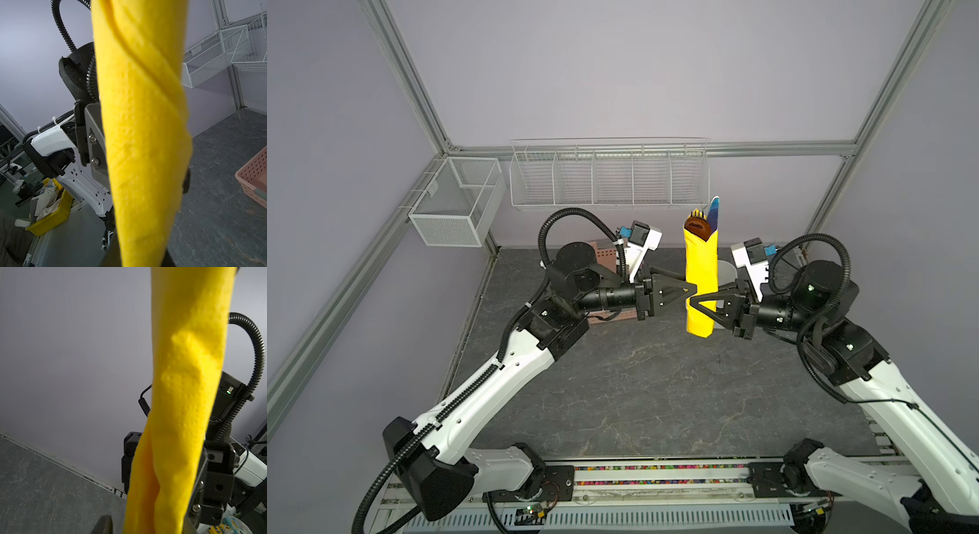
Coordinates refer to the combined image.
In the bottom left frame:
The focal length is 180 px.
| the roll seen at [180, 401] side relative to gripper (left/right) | right |
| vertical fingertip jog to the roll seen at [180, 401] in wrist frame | 6.6 cm up |
